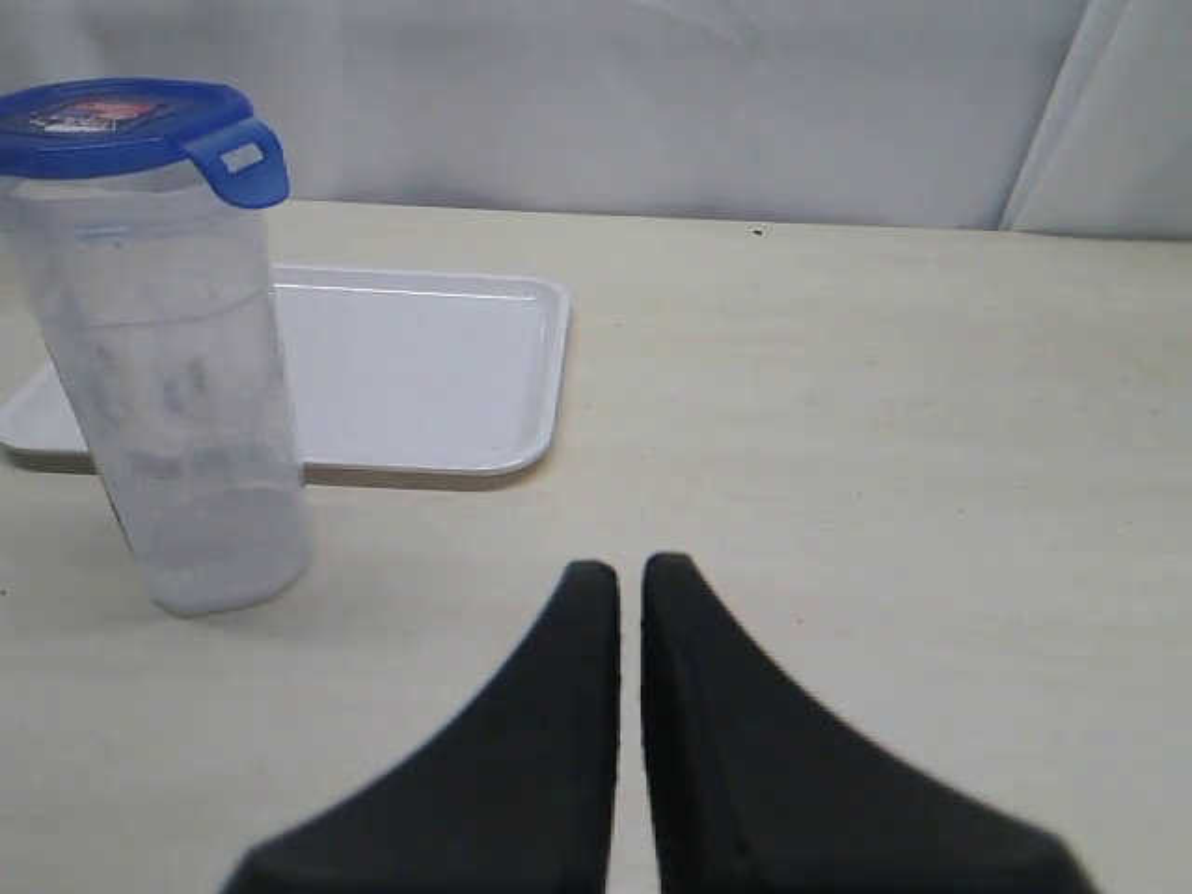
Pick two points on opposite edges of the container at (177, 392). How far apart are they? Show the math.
Real size ≈ 19.7 cm
Opposite edges: (138, 79), (167, 609)
Size in the image = √((167 − 138)² + (609 − 79)²) = 531 px
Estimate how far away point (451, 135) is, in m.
0.706
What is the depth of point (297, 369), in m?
0.513
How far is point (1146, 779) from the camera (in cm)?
32.5
